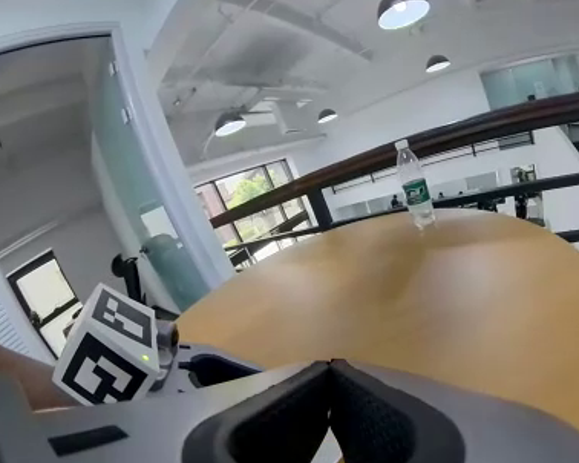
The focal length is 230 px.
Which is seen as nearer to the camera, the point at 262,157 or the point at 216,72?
the point at 216,72

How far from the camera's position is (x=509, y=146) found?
349.9cm

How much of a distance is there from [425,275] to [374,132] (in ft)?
20.103

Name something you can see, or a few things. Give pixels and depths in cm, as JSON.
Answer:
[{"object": "round tan wooden worktop", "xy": [475, 301], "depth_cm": 23.9}]

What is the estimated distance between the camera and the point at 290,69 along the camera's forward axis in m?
4.403

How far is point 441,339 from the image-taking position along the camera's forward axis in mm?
218

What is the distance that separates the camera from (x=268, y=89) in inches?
181.36

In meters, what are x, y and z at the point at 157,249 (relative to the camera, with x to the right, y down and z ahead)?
(-0.995, 0.121, 1.669)

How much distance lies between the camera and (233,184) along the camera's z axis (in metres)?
5.288

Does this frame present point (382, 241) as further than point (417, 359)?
Yes

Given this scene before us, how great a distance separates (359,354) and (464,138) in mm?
638

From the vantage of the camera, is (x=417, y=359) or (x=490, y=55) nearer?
(x=417, y=359)

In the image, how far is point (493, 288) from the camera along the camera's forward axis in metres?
0.236

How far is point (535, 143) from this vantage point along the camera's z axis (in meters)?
3.068

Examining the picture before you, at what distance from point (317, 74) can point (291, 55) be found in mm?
1152

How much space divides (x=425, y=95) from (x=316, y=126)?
9.651ft

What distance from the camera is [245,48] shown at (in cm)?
332.6

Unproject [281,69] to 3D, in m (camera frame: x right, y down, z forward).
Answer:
(-0.279, -3.305, 4.297)
